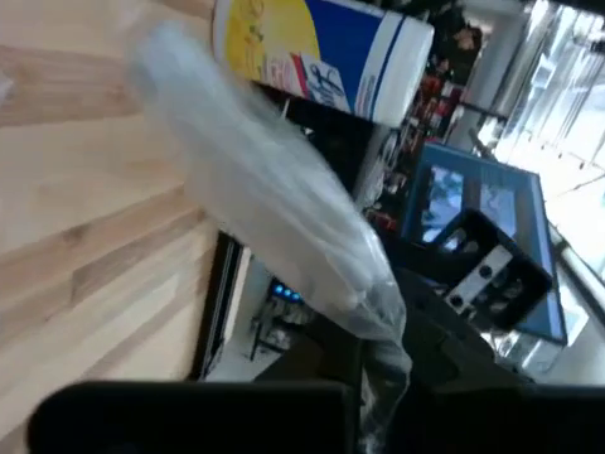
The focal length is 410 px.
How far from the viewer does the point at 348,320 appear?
0.263 feet

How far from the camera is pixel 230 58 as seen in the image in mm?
427

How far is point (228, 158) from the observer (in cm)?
8.8

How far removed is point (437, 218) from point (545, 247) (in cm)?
28.9

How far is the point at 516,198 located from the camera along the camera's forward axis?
1.192 metres

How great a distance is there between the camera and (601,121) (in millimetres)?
3503

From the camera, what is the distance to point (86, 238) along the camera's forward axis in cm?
35.6

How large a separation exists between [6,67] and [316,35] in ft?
0.817

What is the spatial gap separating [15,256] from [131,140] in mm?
129

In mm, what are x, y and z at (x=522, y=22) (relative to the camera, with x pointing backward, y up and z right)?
(-4446, 2306, 2475)

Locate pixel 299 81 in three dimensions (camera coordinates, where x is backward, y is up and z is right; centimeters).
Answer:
(-41.4, 14.7, -0.3)

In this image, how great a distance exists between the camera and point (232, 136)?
3.51 inches

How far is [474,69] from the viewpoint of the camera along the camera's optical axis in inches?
184.08

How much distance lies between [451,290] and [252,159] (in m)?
0.156

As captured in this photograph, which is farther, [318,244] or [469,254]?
[469,254]

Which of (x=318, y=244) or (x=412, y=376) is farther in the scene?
(x=318, y=244)

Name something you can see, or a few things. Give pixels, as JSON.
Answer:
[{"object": "clear plastic sachet", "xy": [261, 175]}]

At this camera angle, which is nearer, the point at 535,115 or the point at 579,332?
the point at 579,332
